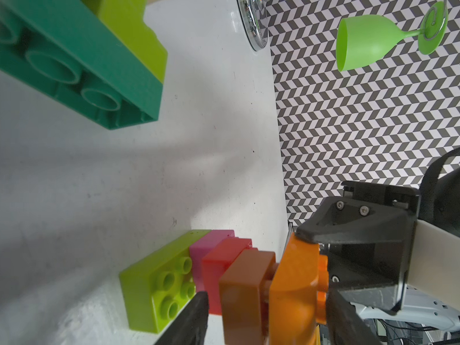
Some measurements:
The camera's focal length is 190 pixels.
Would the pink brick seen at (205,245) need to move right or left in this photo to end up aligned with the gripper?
Right.
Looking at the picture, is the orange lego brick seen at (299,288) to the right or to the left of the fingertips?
Right.
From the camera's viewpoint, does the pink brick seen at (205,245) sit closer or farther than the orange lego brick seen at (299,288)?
Farther.
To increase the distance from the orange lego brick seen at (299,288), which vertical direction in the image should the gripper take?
Down.
